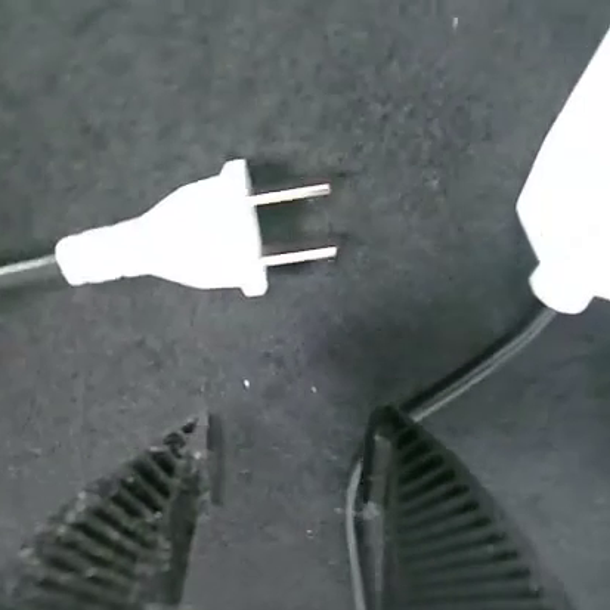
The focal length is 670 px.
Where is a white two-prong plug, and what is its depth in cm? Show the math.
Location: (197, 240)
Edge pixels: (177, 190), (222, 287)
Apparent span = √((222 − 177)² + (287 − 190)²) = 107 px
Real span ≈ 2.1 cm
Depth = focal length × real span ÷ apparent span = 670 × 2.1 ÷ 107 = 13.1 cm
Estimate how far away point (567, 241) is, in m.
0.124
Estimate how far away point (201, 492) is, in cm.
12.0
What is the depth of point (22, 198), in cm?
13.5
